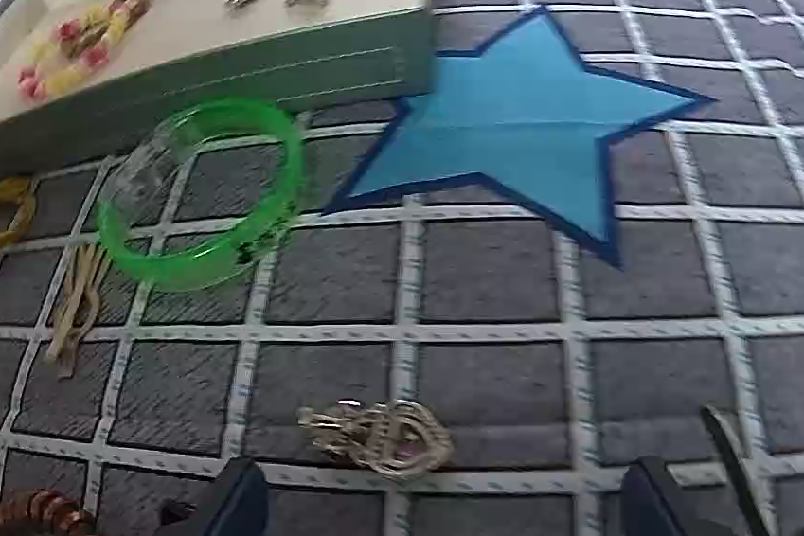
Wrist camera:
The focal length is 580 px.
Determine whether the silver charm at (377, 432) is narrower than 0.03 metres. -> yes
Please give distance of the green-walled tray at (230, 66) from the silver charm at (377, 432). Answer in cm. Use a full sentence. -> The green-walled tray at (230, 66) and the silver charm at (377, 432) are 13.3 centimetres apart.
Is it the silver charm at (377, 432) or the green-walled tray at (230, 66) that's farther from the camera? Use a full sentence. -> When the silver charm at (377, 432) and the green-walled tray at (230, 66) are compared by camera distance, the farther is the green-walled tray.
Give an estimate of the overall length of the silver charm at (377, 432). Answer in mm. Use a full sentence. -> From one end to the other, the silver charm at (377, 432) is roughly 34 millimetres.
